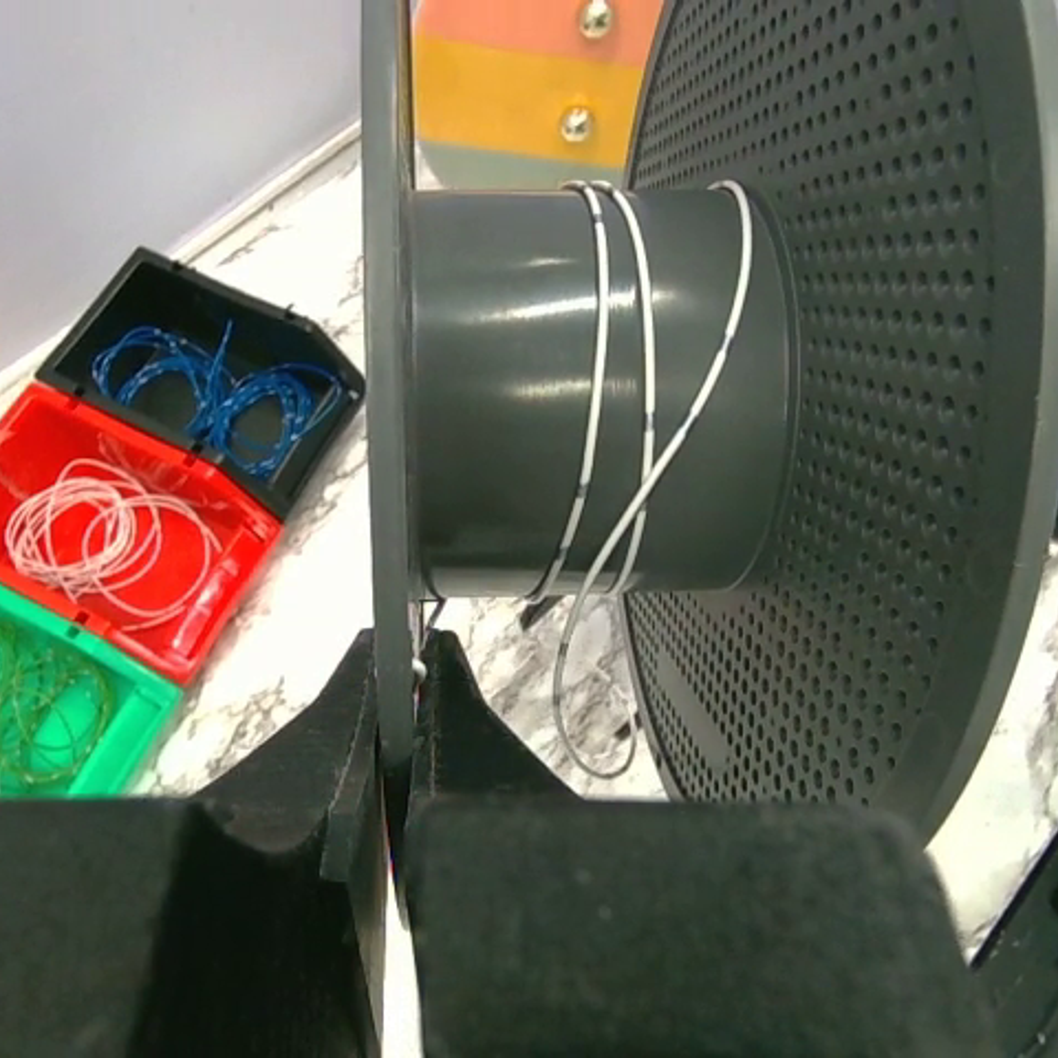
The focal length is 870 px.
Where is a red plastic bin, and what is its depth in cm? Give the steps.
Location: (49, 430)
Endpoints: (52, 610), (149, 437)
Span in pixels = sqrt((149 - 52)**2 + (610 - 437)**2) = 198 px
Real span ~ 11.9 cm
Depth = focal length * real span / span in pixels = 870 * 11.9 / 198 = 52.3 cm
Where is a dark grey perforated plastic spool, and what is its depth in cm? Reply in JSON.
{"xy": [900, 126], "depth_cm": 11.6}
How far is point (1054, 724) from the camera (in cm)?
56.0
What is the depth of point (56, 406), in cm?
54.6
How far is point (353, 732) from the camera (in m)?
0.097
